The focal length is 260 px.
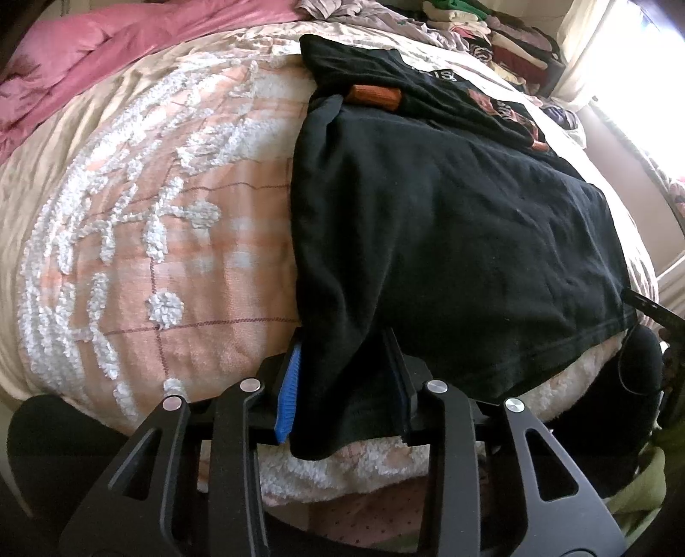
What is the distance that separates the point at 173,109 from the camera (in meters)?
0.180

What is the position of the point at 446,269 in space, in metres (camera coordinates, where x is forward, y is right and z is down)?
(0.131, 0.055, -0.002)

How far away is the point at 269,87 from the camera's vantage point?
213 mm

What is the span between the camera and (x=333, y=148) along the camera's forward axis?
132 millimetres

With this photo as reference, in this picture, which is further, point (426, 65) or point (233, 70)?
point (426, 65)

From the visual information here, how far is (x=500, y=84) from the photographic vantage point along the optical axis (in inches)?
21.15

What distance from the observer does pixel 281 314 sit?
11.5 centimetres

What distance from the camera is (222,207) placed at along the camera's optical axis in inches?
5.03

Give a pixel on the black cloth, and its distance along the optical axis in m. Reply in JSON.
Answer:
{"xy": [450, 240], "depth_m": 0.138}

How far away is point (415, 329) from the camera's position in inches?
4.66

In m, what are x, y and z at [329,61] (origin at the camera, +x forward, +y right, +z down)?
(0.220, -0.014, -0.232)

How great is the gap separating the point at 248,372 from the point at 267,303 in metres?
0.032

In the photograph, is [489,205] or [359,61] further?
[359,61]

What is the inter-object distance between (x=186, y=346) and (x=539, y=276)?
0.211 metres

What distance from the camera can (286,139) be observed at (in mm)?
167

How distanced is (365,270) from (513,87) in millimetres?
2000

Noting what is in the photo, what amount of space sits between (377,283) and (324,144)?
83 millimetres
